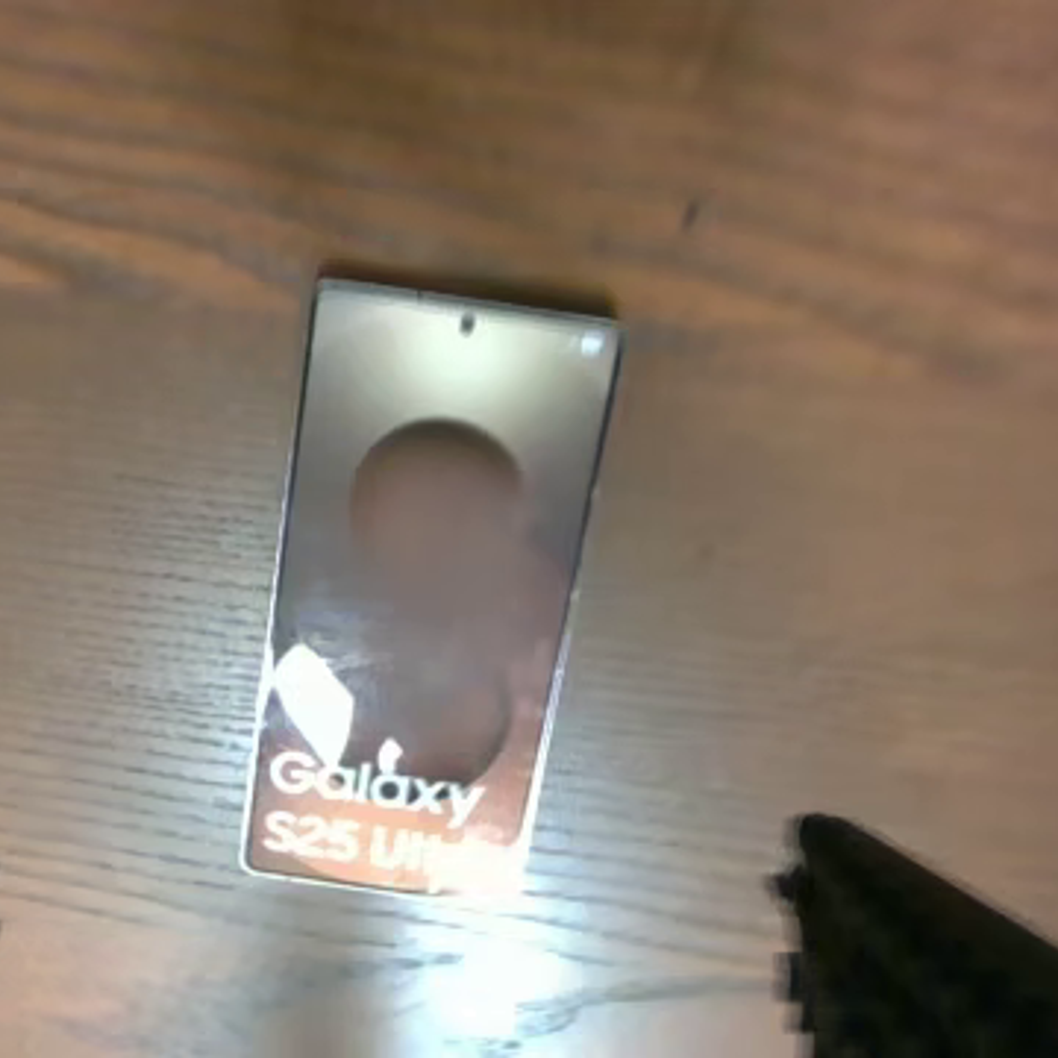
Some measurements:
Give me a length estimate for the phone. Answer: I'd say 160 millimetres.
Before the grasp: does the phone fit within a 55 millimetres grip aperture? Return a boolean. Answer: false
